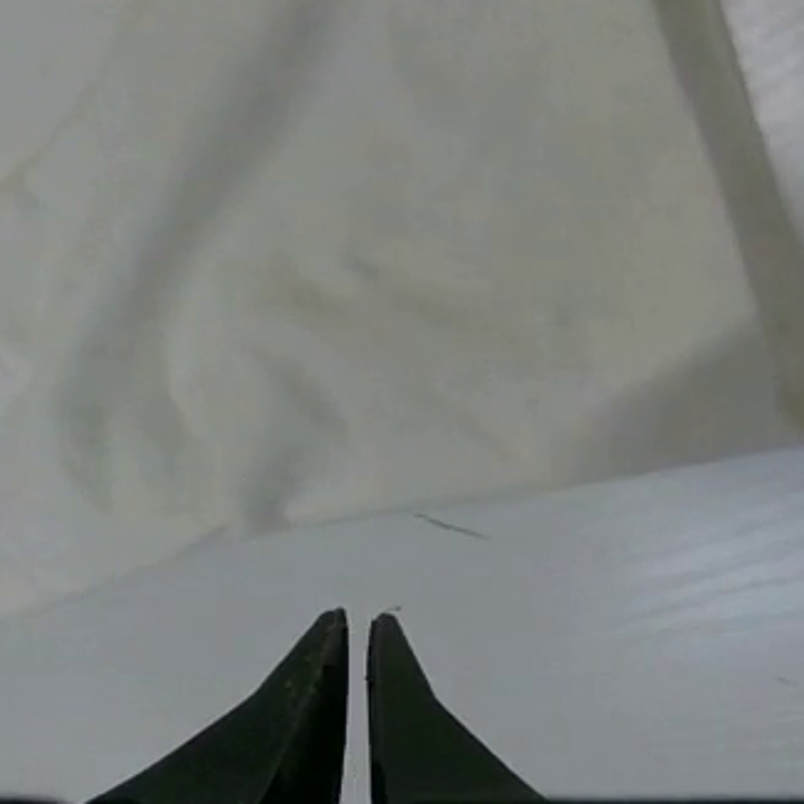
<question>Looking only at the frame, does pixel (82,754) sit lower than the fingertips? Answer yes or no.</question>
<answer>Yes.</answer>
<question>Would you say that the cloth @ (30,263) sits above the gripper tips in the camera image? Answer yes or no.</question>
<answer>Yes.</answer>
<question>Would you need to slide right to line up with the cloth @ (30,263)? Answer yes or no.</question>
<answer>No.</answer>
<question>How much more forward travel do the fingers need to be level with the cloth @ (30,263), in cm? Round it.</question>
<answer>Roughly 13 cm.</answer>
